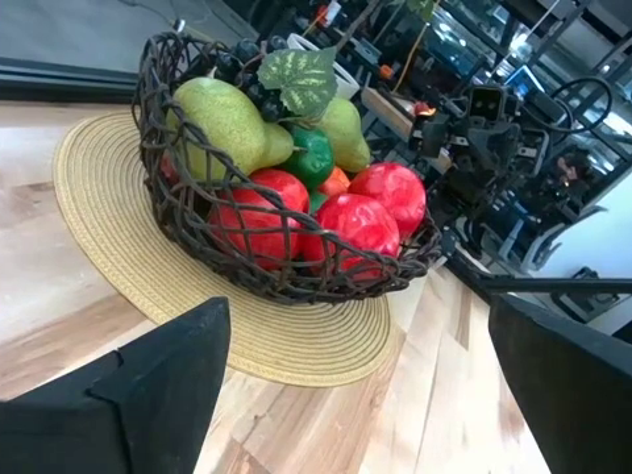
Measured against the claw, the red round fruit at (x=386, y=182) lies right.
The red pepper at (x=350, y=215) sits 9 in from the gripper's fingertips.
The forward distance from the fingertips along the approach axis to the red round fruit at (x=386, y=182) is 12 in.
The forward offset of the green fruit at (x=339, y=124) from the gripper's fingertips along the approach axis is 15 in.
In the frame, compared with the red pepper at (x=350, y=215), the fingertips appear lower.
